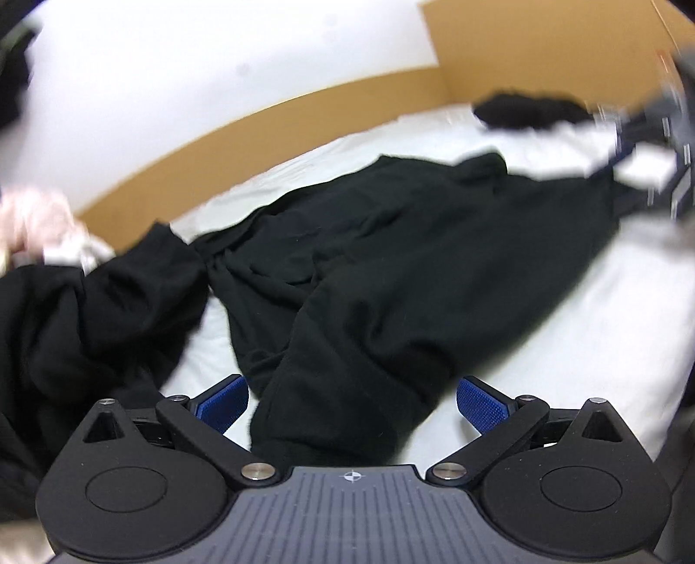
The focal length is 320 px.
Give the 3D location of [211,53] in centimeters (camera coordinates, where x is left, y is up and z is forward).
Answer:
(48.3, 81.7, 77.9)

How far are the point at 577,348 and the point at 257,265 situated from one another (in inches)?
13.55

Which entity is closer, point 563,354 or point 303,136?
point 563,354

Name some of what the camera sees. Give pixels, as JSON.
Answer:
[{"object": "black garment", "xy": [391, 282]}]

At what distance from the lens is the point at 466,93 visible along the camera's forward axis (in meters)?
1.11

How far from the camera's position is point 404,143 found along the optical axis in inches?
30.78

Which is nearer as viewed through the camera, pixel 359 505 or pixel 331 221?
pixel 359 505

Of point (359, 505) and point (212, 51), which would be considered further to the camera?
point (212, 51)

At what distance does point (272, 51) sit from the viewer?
0.87 metres

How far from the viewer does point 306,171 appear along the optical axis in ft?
2.74

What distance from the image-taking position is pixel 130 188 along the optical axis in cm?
82.1

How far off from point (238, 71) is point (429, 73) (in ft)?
2.67

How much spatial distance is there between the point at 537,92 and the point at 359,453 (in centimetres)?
123.4

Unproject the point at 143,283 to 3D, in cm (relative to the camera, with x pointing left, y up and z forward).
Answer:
(21.7, 1.1, 28.0)

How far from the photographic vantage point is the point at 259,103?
0.94m

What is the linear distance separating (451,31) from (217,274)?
4.371 feet

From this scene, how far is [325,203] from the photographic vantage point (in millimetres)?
492

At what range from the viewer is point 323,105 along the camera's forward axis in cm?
102.1
